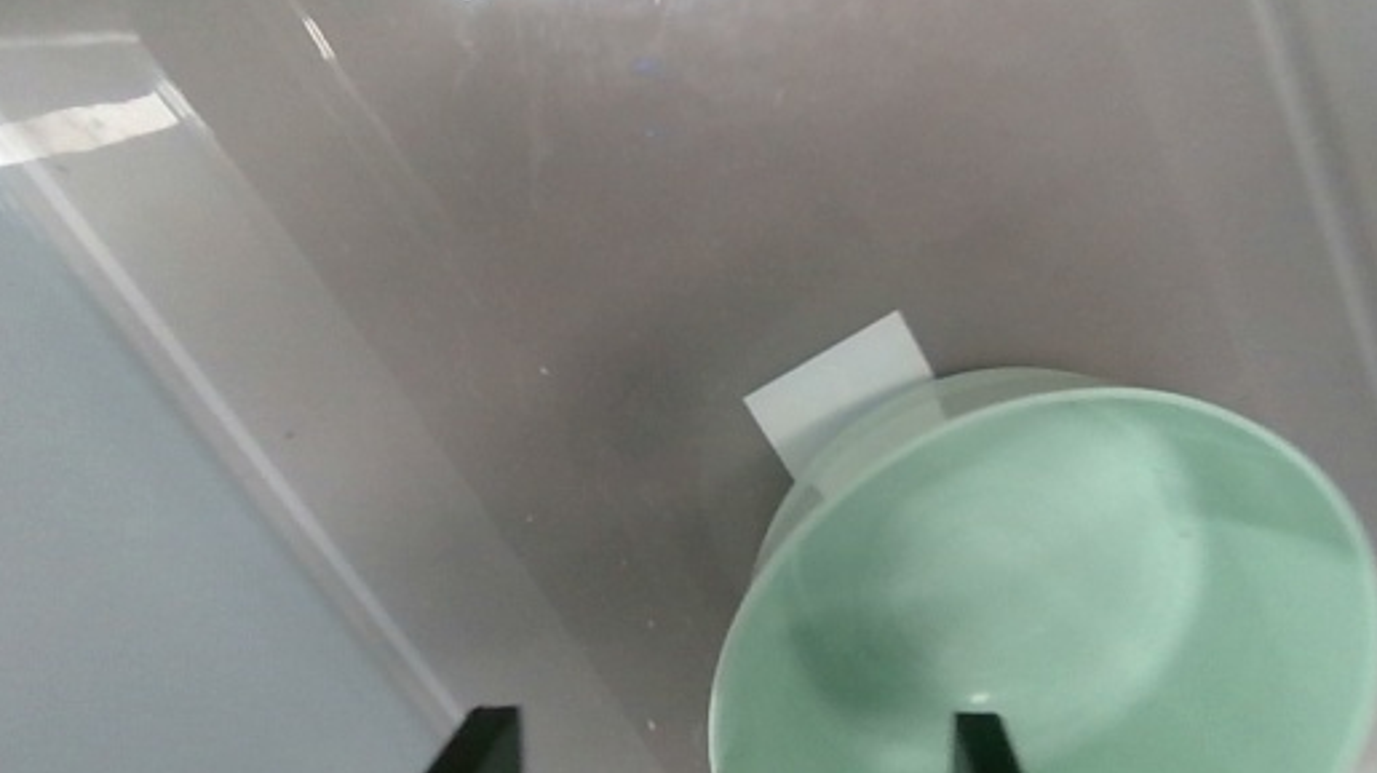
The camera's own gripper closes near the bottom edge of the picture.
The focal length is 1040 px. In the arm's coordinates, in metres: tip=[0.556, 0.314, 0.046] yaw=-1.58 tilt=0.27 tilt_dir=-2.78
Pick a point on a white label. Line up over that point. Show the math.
White label: pixel (835, 383)
Spot straight below the gripper: (731, 669)
Error right in the image ≈ 0.023 m
Error up in the image ≈ 0.042 m
Image right, in the arm's axes = (cos(yaw), sin(yaw)) = (cos(-1.58), sin(-1.58)) = (-0.009, -1.000)
Image up, in the arm's axes = (-sin(yaw), cos(yaw)) = (1.000, -0.009)
Move = error right × image right + error up × image up = 0.023 × (-0.009, -1.000) + 0.042 × (1.000, -0.009) = (0.042, -0.023) m
Goal = tip + move = (0.556, 0.314) + (0.042, -0.023) = (0.598, 0.291) m
Length of the move = √(0.042² + (-0.023)²) = 0.048 m
Lined up to begin with (within 0.02 m)? 0.048 ≥ 0.02, so no
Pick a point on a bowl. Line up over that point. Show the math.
Bowl: pixel (1089, 595)
Spot straight below the gripper: (731, 669)
Error right in the image ≈ 0.077 m
Error up in the image ≈ -0.009 m (measured in the arm's xy plane; from this camera angle, the point appears above the landing spot)
Image right, in the arm's axes = (cos(yaw), sin(yaw)) = (cos(-1.58), sin(-1.58)) = (-0.009, -1.000)
Image up, in the arm's axes = (-sin(yaw), cos(yaw)) = (1.000, -0.009)
Move = error right × image right + error up × image up = 0.077 × (-0.009, -1.000) + (-0.009) × (1.000, -0.009) = (-0.010, -0.077) m
Goal = tip + move = (0.556, 0.314) + (-0.010, -0.077) = (0.546, 0.237) m
Length of the move = √((-0.010)² + (-0.077)²) = 0.078 m
Lined up to begin with (within 0.02 m)? 0.078 ≥ 0.02, so no
